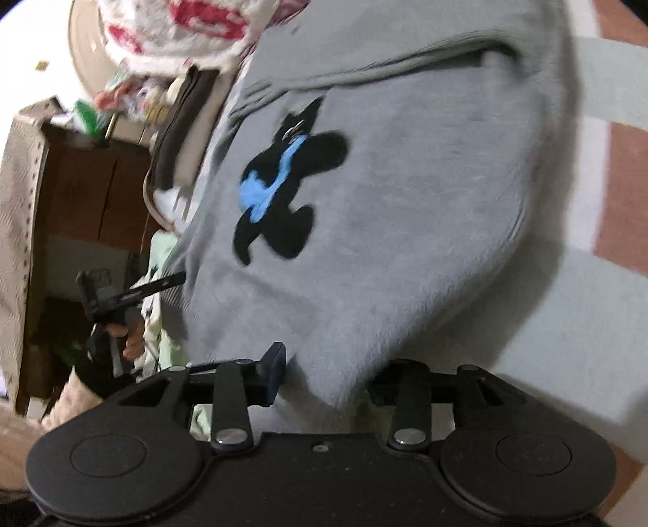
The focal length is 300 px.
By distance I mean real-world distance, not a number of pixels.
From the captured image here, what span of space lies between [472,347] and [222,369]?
4.21 inches

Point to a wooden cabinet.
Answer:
(89, 194)

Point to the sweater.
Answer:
[405, 202]

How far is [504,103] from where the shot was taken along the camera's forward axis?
105mm

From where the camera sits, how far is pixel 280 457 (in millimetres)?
52

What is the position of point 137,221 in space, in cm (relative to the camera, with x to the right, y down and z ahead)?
(-69.6, -21.8, 98.4)

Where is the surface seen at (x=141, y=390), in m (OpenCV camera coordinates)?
(-0.053, 0.033, 0.074)

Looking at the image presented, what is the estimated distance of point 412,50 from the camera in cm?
15.3

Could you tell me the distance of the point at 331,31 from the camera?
0.24 metres

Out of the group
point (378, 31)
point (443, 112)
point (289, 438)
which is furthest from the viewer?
point (378, 31)

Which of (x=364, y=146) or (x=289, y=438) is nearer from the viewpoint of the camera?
(x=289, y=438)

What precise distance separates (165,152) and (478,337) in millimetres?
748

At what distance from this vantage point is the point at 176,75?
82.4 centimetres

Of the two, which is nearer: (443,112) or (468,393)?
(468,393)

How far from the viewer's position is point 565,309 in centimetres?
8.9

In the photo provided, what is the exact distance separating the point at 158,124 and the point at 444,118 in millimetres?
1099

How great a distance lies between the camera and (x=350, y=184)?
199 millimetres

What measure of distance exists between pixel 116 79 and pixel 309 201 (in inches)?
50.90

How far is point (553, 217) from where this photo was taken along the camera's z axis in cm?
9.8
